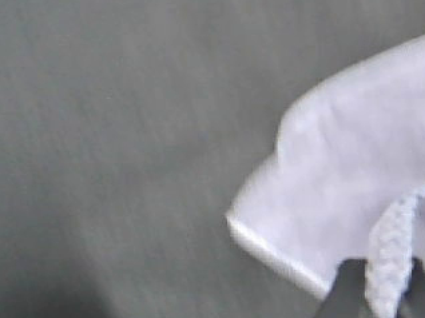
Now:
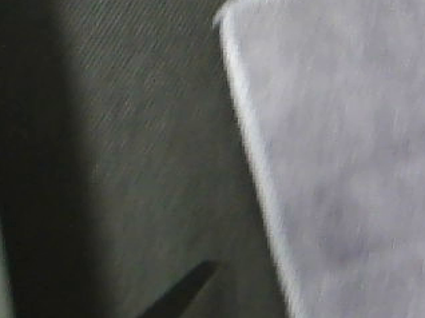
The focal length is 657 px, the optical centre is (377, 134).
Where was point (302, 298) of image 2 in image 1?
out of view
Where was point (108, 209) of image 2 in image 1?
out of view
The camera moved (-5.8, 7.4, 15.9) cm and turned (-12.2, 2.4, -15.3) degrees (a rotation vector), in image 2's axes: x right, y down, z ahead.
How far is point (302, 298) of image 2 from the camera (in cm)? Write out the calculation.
In image 1: out of view, so can't triangulate
Estimated depth ≈ 24.3 cm
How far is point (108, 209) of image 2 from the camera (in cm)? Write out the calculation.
In image 1: out of view, so can't triangulate
Estimated depth ≈ 24.6 cm
